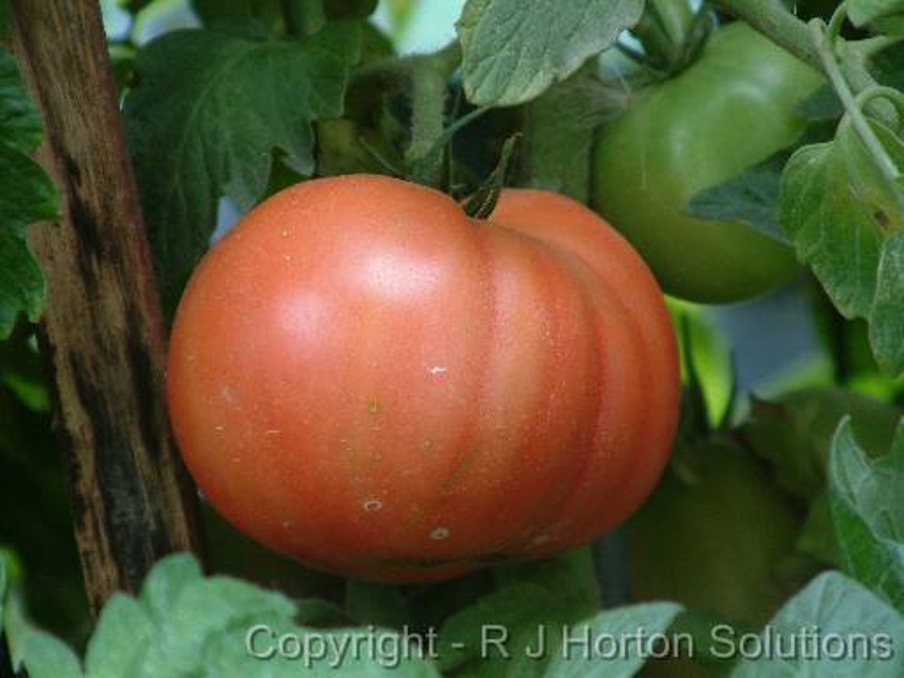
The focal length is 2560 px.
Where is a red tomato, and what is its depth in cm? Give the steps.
Position in the image: (422, 376)
Edge pixels: (168, 369), (677, 387)
Size in the image = √((677 − 168)² + (387 − 369)²) = 509 px
Actual size ≈ 10.3 cm
Distance = focal length × actual size ÷ size in the image = 2560 × 10.3 ÷ 509 = 51.8 cm
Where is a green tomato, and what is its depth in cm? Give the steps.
Position in the image: (703, 158)
Edge pixels: (668, 292), (742, 23)
Size in the image = √((742 − 668)² + (292 − 23)²) = 279 px
Actual size ≈ 6.7 cm
Distance = focal length × actual size ÷ size in the image = 2560 × 6.7 ÷ 279 = 61.5 cm
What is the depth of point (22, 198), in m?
0.504
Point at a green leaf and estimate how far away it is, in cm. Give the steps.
Position in the image: (223, 126)
Edge pixels: (149, 228), (336, 23)
Size in the image = √((336 − 149)² + (228 − 23)²) = 277 px
Actual size ≈ 6.3 cm
Distance = focal length × actual size ÷ size in the image = 2560 × 6.3 ÷ 277 = 58.2 cm
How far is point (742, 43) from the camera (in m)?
0.621
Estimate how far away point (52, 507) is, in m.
0.696
